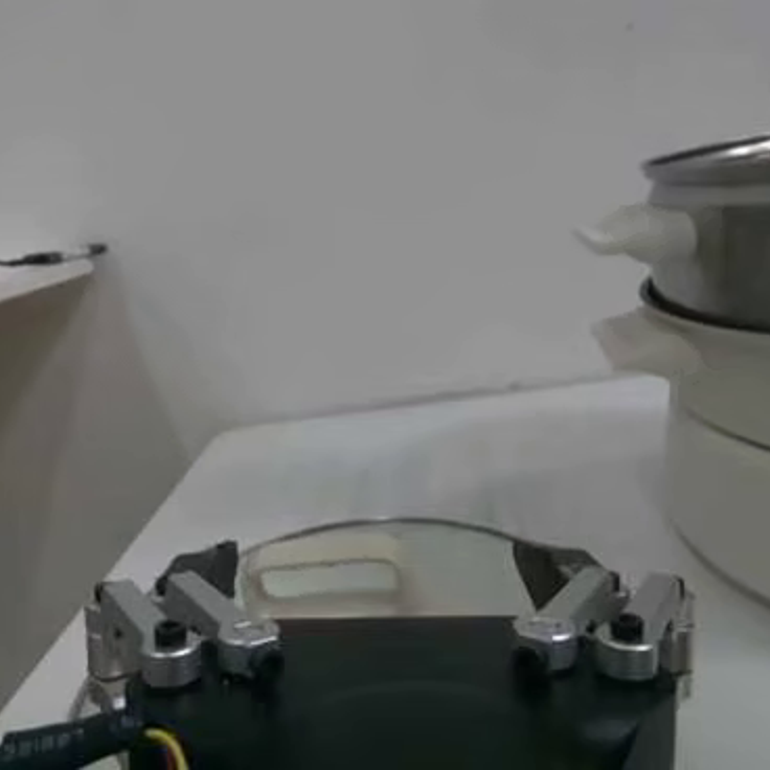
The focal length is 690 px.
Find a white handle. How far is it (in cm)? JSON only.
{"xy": [643, 346], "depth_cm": 35.9}
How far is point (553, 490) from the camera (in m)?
0.500
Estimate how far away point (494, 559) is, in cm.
42.2
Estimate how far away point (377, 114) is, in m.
0.652
